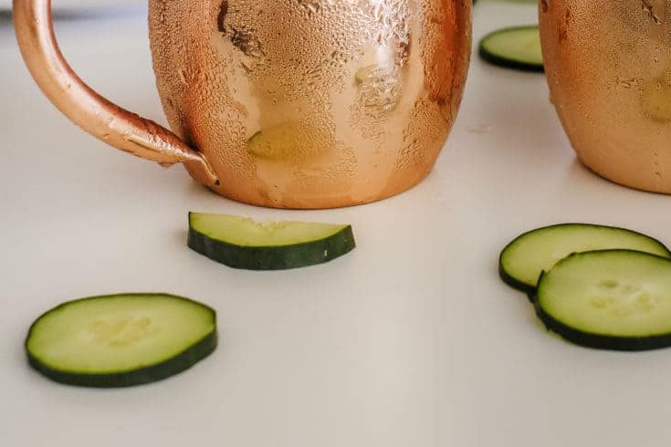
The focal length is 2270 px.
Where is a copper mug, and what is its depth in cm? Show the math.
Pixel: (280, 31)
Endpoints: (14, 15), (469, 39)
Size in pixels = √((469 - 14)² + (39 - 15)²) = 456 px
Real size ≈ 13.5 cm
Distance from the camera = focal length · real size / size in pixels = 2270 · 13.5 / 456 = 67.2 cm
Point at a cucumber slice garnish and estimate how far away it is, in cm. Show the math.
Pixel: (120, 338)
Endpoints: (26, 348), (214, 328)
Size in pixels = √((214 - 26)² + (348 - 328)²) = 189 px
Real size ≈ 5.1 cm
Distance from the camera = focal length · real size / size in pixels = 2270 · 5.1 / 189 = 61.3 cm
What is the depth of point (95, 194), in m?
0.714
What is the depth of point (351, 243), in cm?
67.0
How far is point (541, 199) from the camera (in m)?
0.708
